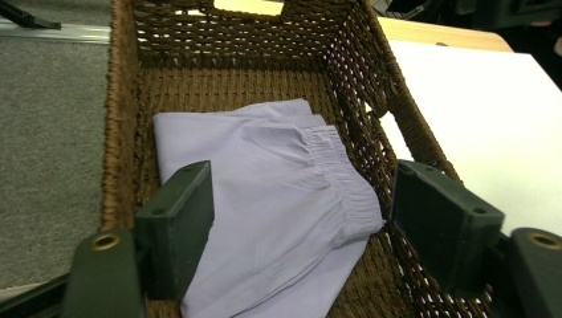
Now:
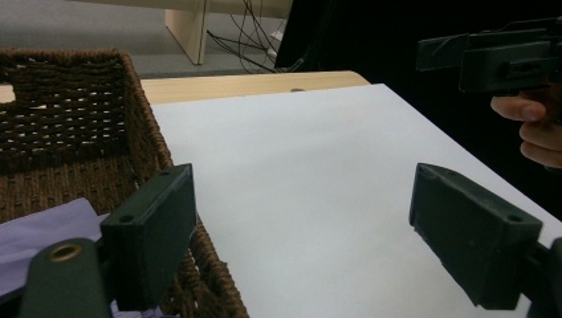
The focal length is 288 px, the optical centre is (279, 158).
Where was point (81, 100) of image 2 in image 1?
[313, 22]
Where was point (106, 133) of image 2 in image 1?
[311, 51]
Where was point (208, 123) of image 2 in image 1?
hidden
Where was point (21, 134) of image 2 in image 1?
[266, 40]
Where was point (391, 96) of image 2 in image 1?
[536, 69]
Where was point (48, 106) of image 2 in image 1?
[292, 23]
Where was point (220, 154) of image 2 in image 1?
hidden
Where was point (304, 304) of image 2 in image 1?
hidden
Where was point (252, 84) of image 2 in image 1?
[402, 29]
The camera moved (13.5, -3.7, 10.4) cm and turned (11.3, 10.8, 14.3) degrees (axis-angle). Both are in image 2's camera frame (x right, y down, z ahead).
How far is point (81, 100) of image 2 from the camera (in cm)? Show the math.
Match in image 1: (313, 22)
Lens distortion: small
With the camera's turn undone = (313, 22) rotated by (-11.3, -10.8, -14.3) degrees = (233, 88)
Shift in x = 233 - 81 = 152 px
Pixels from centre = 233 - 279 = -46 px
Depth = (focal length × move right - pixels from centre × move ahead) / shift = (288 × 13.5 - (-46) × 10.4) / 152 = (3888 - (-478.4)) / 152 = 4366.4 / 152 = 28.7 cm
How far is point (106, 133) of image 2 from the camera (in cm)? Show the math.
Match in image 1: (311, 51)
Lens distortion: small
With the camera's turn undone = (311, 51) rotated by (-11.3, -10.8, -14.3) degrees = (237, 114)
Shift in x = 237 - 106 = 131 px
Pixels from centre = 237 - 279 = -42 px
Depth = (focal length × move right - pixels from centre × move ahead) / shift = (288 × 13.5 - (-42) × 10.4) / 131 = (3888 - (-436.8)) / 131 = 4324.8 / 131 = 33.0 cm
